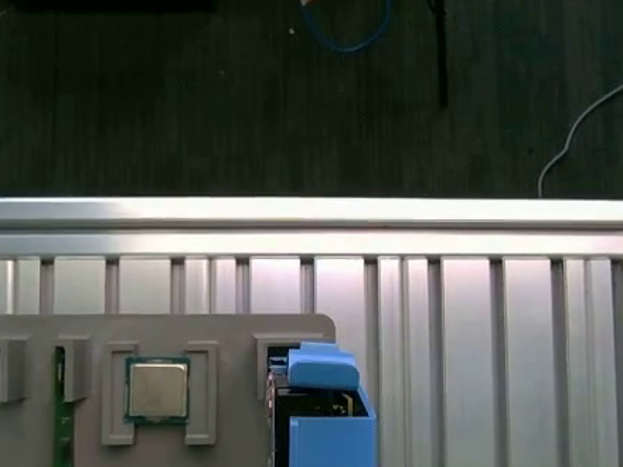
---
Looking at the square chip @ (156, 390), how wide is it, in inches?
1.3
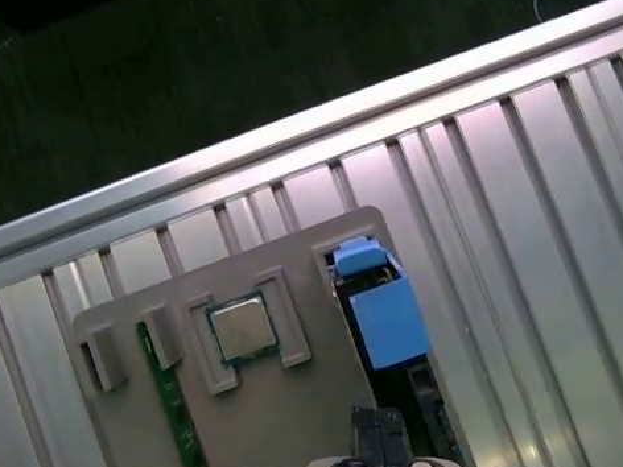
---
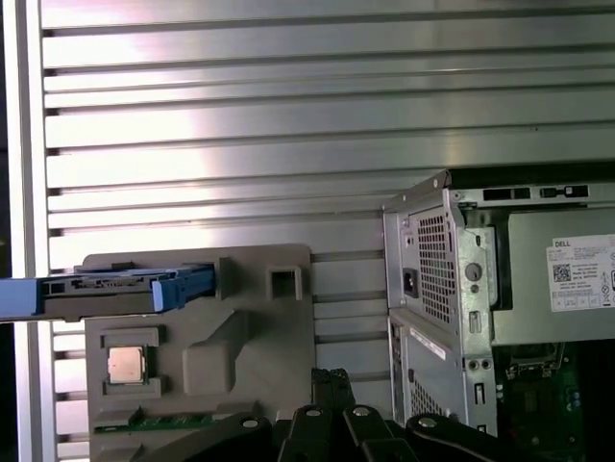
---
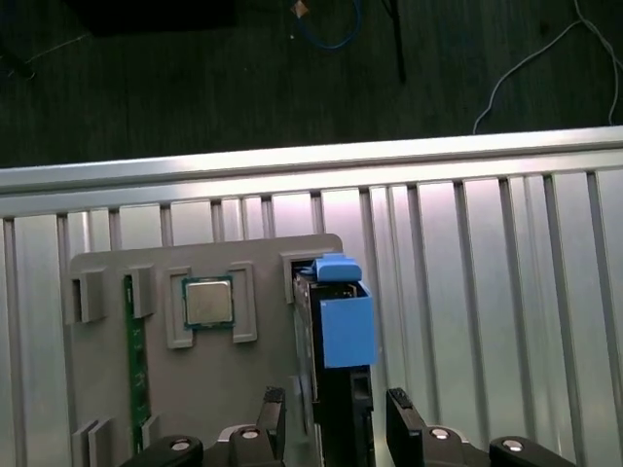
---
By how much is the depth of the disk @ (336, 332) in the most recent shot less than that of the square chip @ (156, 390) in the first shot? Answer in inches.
6.6
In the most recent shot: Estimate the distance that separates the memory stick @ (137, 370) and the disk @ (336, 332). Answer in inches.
7.5
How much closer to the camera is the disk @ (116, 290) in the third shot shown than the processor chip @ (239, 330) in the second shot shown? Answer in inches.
3.8
